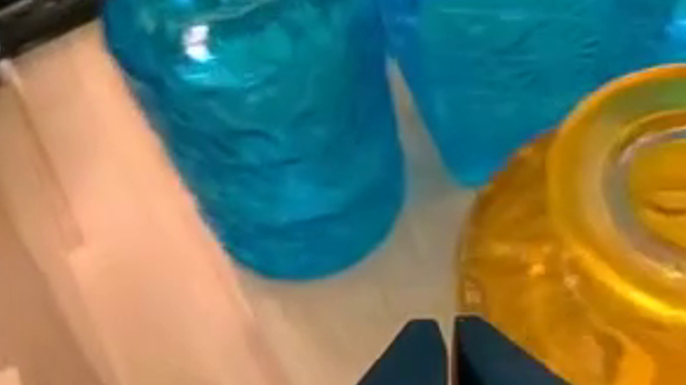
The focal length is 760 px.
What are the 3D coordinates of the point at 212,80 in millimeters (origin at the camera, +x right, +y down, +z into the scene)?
(-27, -23, 159)

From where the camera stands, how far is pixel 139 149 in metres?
0.46

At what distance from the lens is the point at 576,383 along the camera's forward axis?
0.11 metres

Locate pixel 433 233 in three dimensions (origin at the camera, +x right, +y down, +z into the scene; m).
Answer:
(0.027, 0.012, 0.222)

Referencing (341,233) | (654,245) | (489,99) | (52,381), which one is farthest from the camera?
(52,381)

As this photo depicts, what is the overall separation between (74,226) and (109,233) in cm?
2.3

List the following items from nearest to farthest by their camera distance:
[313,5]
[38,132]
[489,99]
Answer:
[313,5]
[489,99]
[38,132]

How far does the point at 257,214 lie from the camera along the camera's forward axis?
0.20 m

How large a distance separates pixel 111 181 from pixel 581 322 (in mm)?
374

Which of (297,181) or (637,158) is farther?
(297,181)

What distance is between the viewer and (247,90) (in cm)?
16.1

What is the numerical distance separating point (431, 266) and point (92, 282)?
0.822 ft

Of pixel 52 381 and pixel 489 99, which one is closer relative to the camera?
pixel 489 99

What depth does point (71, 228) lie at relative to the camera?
0.43 metres

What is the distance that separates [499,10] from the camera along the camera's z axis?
0.16 m

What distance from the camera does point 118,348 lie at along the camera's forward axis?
38.3 cm

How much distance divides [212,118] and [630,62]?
103 millimetres

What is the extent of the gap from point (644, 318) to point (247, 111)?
0.308 ft

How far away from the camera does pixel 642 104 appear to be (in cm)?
11.6

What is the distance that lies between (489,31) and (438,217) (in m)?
0.07

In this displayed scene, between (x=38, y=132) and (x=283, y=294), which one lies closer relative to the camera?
(x=283, y=294)

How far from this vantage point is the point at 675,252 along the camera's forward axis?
10.2cm

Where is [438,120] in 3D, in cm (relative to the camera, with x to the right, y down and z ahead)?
(2.4, -1.8, 19.4)
